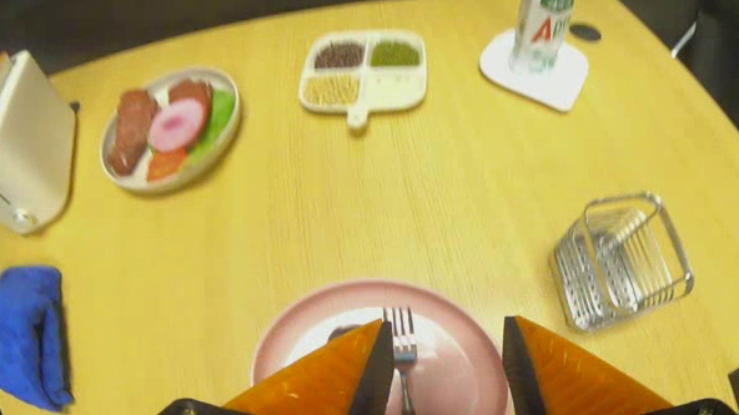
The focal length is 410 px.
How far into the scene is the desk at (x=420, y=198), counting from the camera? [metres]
roughly 0.40m
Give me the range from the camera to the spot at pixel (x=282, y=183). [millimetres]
roughly 423mm
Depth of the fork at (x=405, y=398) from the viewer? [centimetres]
roughly 28cm
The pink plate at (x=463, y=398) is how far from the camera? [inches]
roughly 11in
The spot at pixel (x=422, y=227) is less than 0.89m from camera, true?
yes
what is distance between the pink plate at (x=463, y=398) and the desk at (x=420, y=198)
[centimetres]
roughly 22cm
